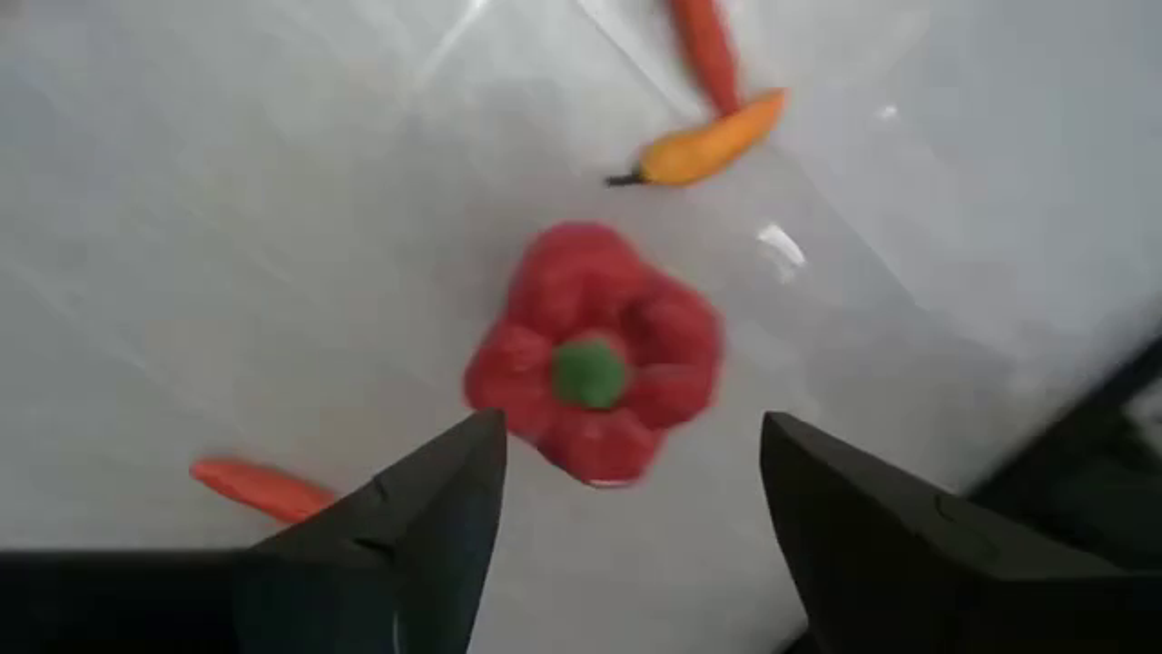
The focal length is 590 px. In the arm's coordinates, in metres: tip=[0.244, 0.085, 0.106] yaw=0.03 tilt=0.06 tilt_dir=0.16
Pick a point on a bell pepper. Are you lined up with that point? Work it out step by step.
Bell pepper: pixel (594, 355)
Going straight down, the gripper lands at: (613, 340)
Error right in the picture ≈ -0.005 m
Error up in the picture ≈ -0.003 m
Picture right, in the arm's axes = (cos(yaw), sin(yaw)) = (cos(0.03), sin(0.03)) = (1.000, 0.030)
Picture up, in the arm's axes = (-sin(yaw), cos(yaw)) = (-0.030, 1.000)
Move = error right × picture right + error up × picture up = -0.005 × (1.000, 0.030) + (-0.003) × (-0.030, 1.000) = (-0.005, -0.003) m
New position = tip + move = (0.244, 0.085) + (-0.005, -0.003) = (0.239, 0.082) m
Length of the move = √((-0.005)² + (-0.003)²) = 0.006 m
Lined up (within 0.02 m)? 0.006 < 0.02, so yes
